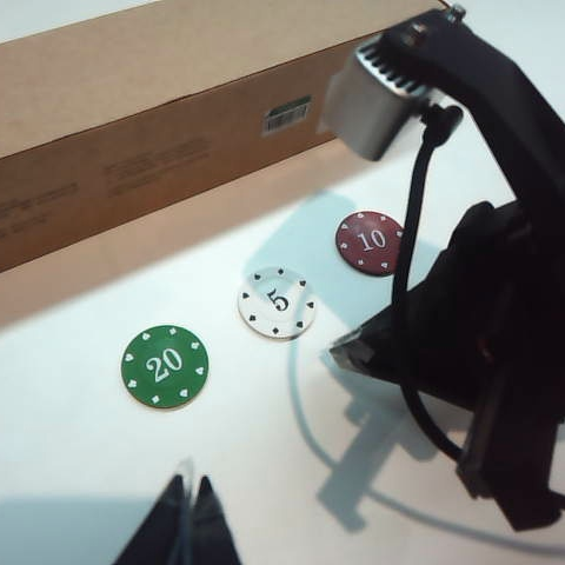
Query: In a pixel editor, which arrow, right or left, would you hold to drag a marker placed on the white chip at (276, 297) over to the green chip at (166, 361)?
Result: left
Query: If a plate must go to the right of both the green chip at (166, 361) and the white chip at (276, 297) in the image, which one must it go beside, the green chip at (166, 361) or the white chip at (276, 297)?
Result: the white chip
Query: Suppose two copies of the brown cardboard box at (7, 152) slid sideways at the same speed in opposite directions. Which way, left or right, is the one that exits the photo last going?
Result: right
